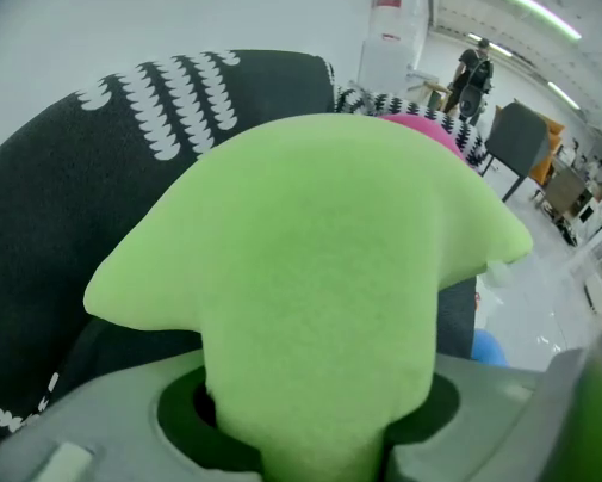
Camera distance of point (451, 334) (cm)? Number only. 18.8
What distance is point (191, 144) from the camera at (cm)? Number only. 28.6
Which one is closer up, point (168, 178) or point (459, 133)? point (168, 178)
Tell me the distance from the viewpoint to point (465, 156). (in cm) Number only. 48.0
Range to point (323, 98) (cm)? Number only. 56.4
Depth reading at point (458, 123) (cm)? Number only. 44.8
